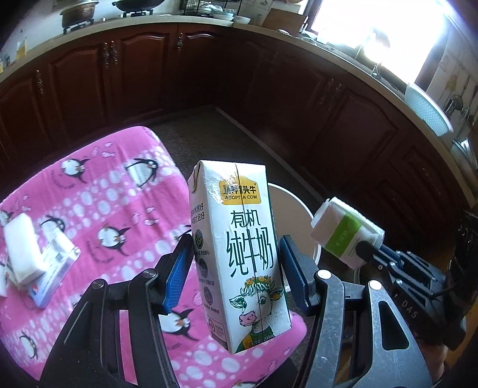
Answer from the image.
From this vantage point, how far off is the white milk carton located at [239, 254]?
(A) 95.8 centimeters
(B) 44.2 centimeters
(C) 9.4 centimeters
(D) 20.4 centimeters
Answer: C
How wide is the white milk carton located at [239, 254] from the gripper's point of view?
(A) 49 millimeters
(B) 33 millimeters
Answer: A
